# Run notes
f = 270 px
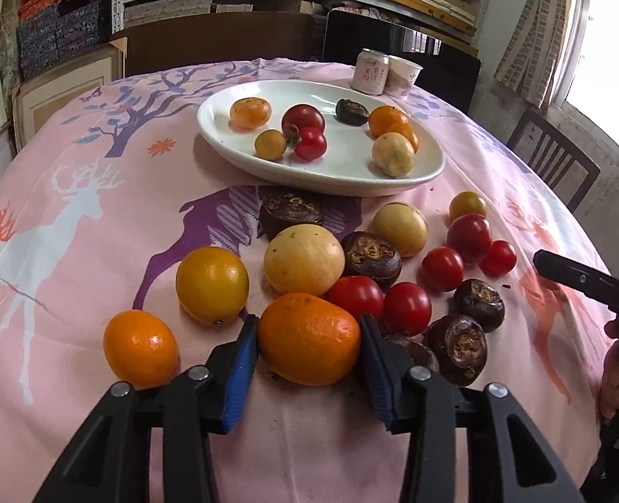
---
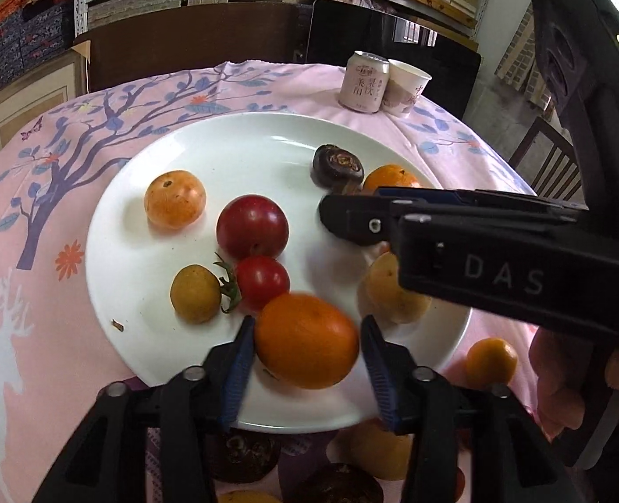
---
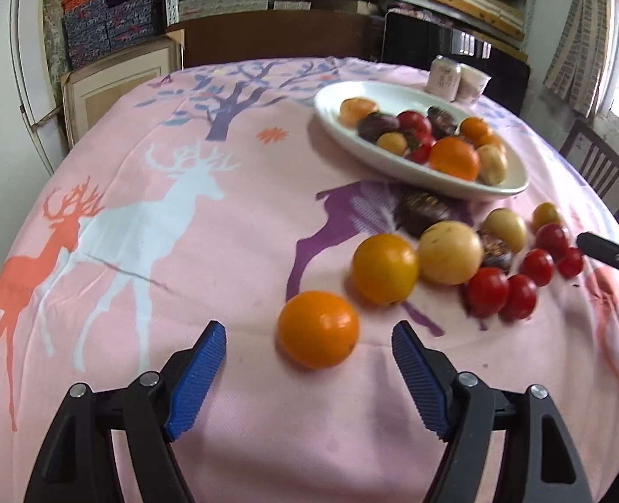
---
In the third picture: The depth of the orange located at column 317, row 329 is 0.109m.
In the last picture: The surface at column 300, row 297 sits 0.120m from the camera.
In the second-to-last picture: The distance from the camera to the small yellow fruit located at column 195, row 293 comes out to 0.121m.
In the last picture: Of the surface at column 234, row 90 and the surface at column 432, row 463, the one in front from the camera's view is the surface at column 432, row 463.
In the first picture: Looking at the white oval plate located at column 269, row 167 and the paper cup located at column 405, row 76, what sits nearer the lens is the white oval plate.
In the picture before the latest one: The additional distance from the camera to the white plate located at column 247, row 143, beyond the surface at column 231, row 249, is 0.089m.
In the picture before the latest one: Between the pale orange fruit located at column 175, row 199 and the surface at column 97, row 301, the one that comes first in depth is the surface at column 97, row 301.
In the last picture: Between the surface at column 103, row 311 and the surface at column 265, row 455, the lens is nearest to the surface at column 265, row 455.
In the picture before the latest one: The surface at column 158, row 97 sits 0.316m from the camera.
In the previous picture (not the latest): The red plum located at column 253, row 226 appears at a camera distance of 0.139m.
